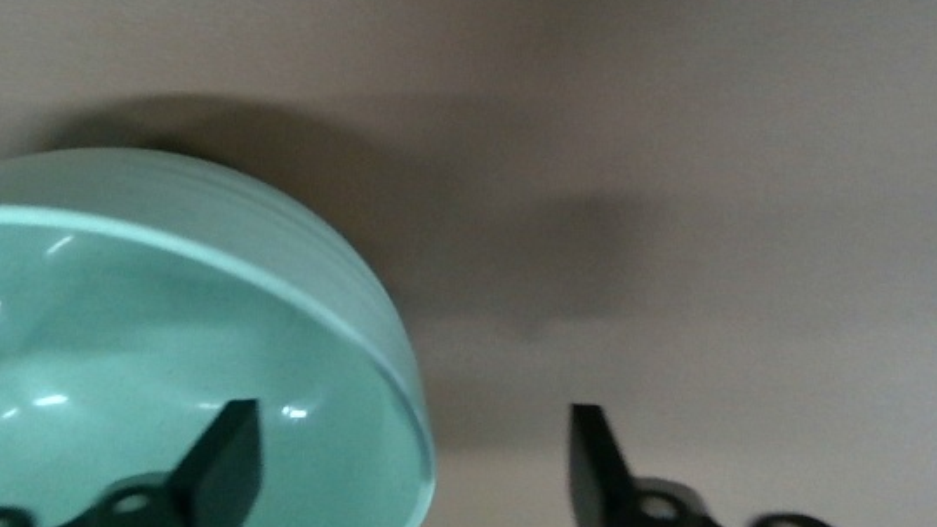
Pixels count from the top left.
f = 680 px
> How much more forward travel do the fingers need to be level with the green bowl at column 98, row 294 in inches?
0.9 in
> If you want to line up with the green bowl at column 98, row 294, is it a left or a right move?
[A] left
[B] right
[A]
> Vertically, in the gripper's view, how far is the green bowl at column 98, row 294 from the jaws' center line?
[A] 1.1 in down
[B] 1.1 in up
[B]
